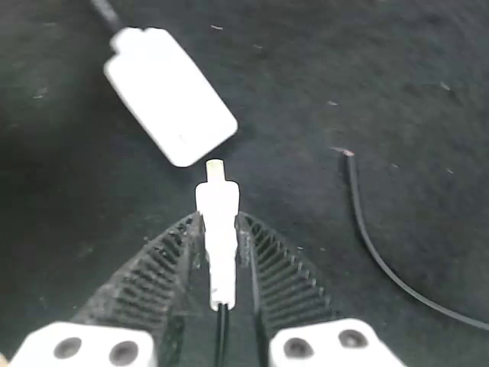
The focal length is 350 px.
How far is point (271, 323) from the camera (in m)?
0.081
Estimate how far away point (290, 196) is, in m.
0.161
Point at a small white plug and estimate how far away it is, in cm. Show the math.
Location: (219, 207)
Edge pixels: (217, 159), (217, 310)
Size in pixels = 310 − 159 = 151 px
Real size ≈ 5.4 cm
Depth = focal length × real size / size in pixels = 350 × 5.4 / 151 = 12.5 cm
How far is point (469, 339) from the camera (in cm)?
17.4
